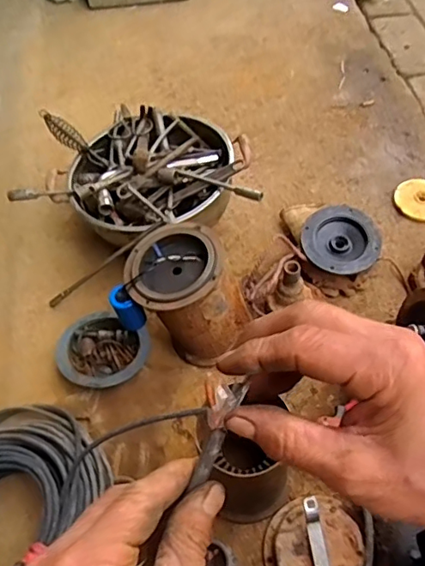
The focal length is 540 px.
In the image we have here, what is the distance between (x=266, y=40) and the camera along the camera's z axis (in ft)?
4.948

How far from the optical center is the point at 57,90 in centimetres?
140.4

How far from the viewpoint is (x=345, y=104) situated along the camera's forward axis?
1319 millimetres

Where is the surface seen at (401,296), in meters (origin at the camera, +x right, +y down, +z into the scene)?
(0.341, 0.024, 0.948)

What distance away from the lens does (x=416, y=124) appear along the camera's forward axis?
4.102 feet

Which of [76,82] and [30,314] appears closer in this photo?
[30,314]

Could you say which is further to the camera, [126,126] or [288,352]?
[126,126]

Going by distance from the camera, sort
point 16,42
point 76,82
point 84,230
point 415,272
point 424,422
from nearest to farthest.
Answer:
point 424,422, point 415,272, point 84,230, point 76,82, point 16,42

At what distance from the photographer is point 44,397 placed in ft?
2.871

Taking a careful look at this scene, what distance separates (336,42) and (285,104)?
31.4 cm

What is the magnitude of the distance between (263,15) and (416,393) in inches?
62.73

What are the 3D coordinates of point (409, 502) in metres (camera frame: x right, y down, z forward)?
(0.085, 0.095, 0.218)

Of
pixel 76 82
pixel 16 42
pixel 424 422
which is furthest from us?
pixel 16 42

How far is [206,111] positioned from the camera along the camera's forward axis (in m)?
1.305

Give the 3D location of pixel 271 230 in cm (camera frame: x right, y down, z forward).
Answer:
(11.8, -10.2, 107.1)

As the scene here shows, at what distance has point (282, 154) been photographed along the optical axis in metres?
1.206

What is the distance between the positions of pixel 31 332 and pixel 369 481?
82.9 centimetres

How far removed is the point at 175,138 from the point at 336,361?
0.928m

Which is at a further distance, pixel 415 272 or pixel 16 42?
pixel 16 42

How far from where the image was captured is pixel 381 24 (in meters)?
1.539

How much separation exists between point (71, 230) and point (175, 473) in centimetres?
88.0

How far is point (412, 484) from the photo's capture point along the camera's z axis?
8.53 inches

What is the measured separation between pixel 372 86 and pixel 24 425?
1125 mm
